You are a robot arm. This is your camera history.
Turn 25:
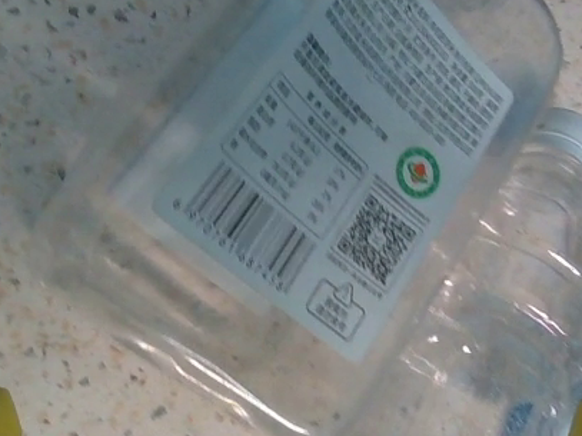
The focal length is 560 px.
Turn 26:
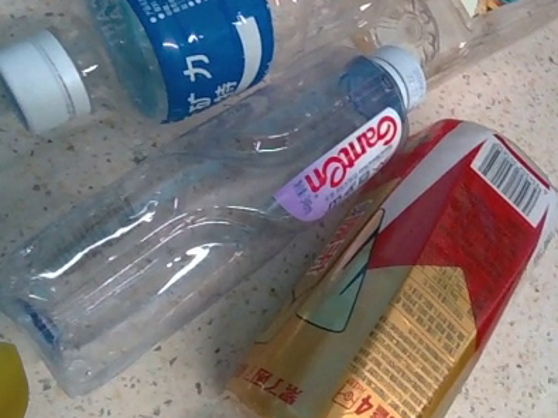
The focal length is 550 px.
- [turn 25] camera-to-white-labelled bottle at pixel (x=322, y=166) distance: 0.125 m
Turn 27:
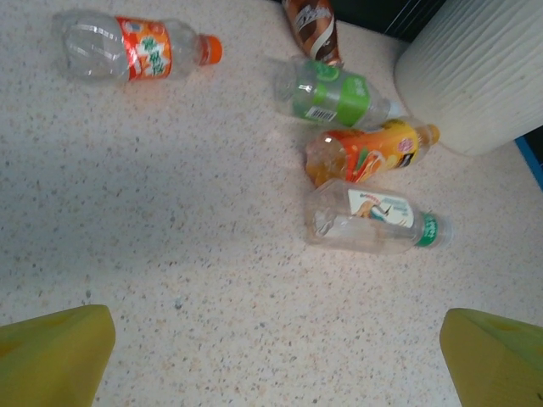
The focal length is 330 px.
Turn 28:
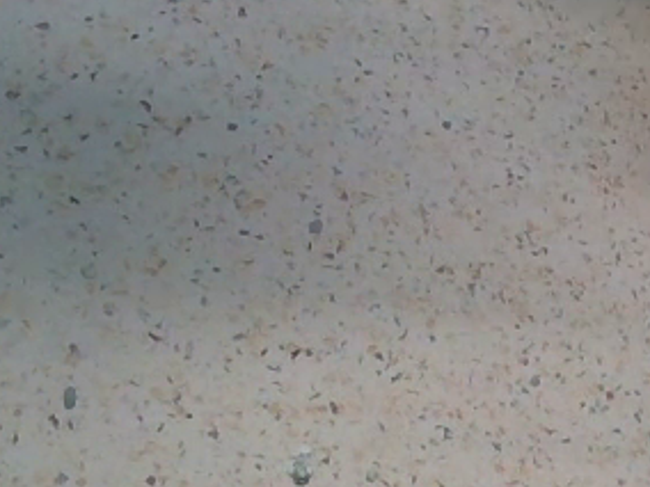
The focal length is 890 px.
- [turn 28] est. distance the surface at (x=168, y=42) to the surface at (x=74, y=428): 0.116 m
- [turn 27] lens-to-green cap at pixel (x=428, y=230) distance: 0.341 m
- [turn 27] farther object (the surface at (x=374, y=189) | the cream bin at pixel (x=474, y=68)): the cream bin at pixel (x=474, y=68)
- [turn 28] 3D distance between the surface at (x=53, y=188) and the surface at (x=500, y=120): 0.149 m
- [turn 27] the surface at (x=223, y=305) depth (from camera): 0.271 m
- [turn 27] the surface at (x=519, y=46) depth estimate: 0.373 m
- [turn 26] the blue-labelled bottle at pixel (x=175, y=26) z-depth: 0.173 m
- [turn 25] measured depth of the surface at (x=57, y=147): 0.146 m
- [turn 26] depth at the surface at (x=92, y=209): 0.183 m
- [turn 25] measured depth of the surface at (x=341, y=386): 0.126 m
